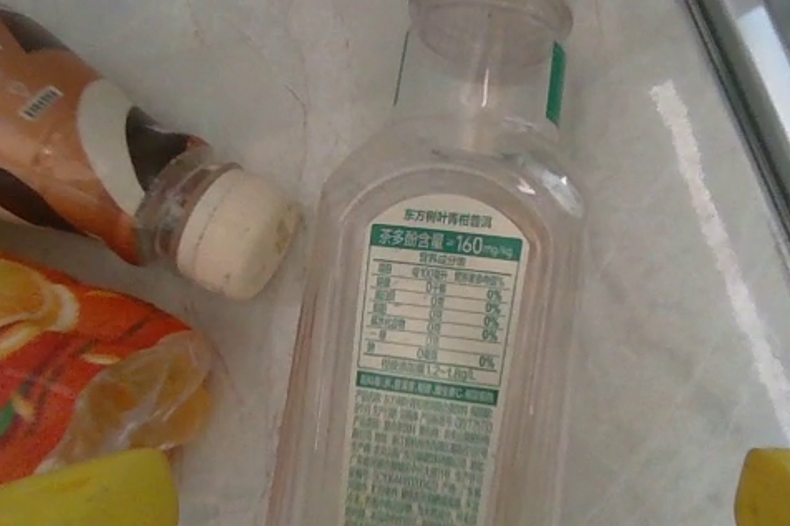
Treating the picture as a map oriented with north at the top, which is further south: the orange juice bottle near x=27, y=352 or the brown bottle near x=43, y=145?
the orange juice bottle
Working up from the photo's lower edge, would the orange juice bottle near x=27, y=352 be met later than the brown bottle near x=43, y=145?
no
